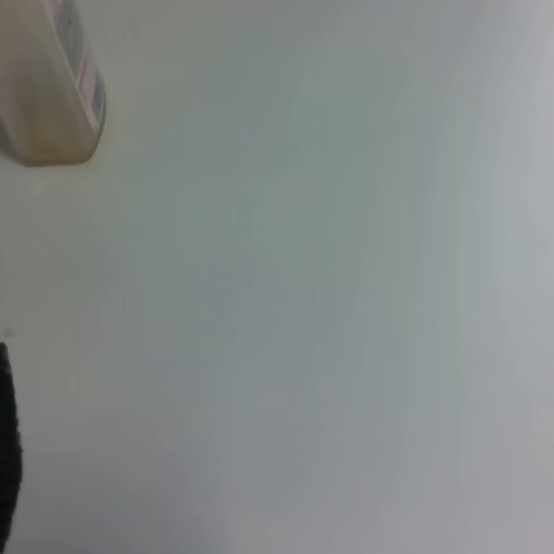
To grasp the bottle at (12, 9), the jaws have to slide left.
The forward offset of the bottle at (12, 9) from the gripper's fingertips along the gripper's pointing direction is 9.5 in.
